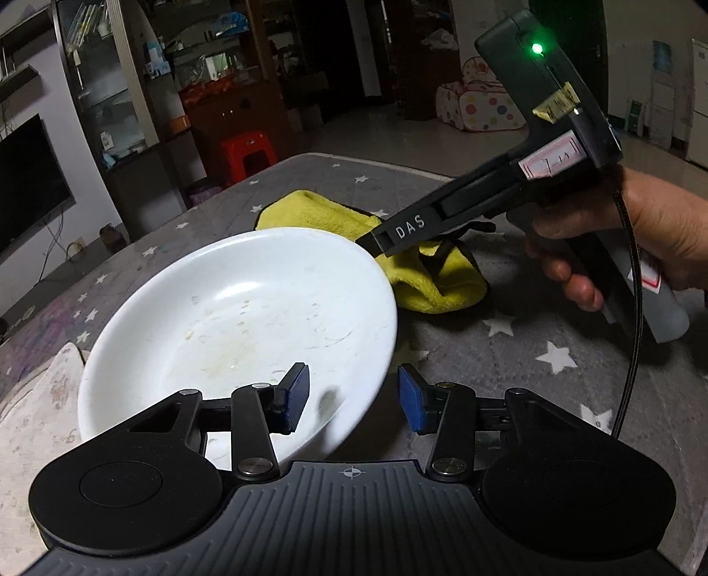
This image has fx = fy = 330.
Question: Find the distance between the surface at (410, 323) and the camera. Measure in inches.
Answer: 8.6 inches.

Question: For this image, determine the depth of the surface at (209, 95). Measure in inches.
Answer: 73.2 inches.

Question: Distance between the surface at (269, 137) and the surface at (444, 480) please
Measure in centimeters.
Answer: 249.2 centimeters.

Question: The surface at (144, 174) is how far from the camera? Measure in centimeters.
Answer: 163.7 centimeters.

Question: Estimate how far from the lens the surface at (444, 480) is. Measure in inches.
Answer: 2.3 inches.

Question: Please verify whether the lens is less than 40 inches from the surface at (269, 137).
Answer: No.

